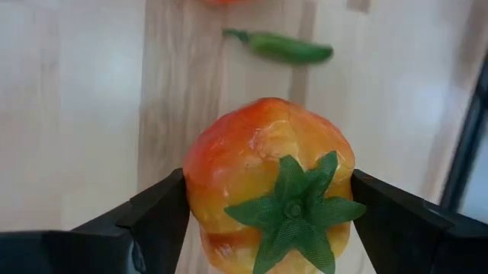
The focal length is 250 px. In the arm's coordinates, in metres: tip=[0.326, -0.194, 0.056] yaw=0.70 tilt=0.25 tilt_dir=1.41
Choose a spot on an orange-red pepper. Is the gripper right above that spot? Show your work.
Orange-red pepper: pixel (266, 175)
Where the gripper would land: (269, 182)
Gap right in the image ≈ -0.008 m
Gap up in the image ≈ 0.012 m
Image right, in the arm's axes = (cos(yaw), sin(yaw)) = (cos(0.70), sin(0.70)) = (0.765, 0.644)
Image up, in the arm's axes = (-sin(yaw), cos(yaw)) = (-0.644, 0.765)
Move = gap right × image right + gap up × image up = -0.008 × (0.765, 0.644) + 0.012 × (-0.644, 0.765) = (-0.014, 0.004) m
Goal = tip + move = (0.326, -0.194) + (-0.014, 0.004) = (0.312, -0.190) m
Distance to move = √((-0.014)² + 0.004²) = 0.015 m
Lined up (within 0.02 m)? 0.015 < 0.02, so yes
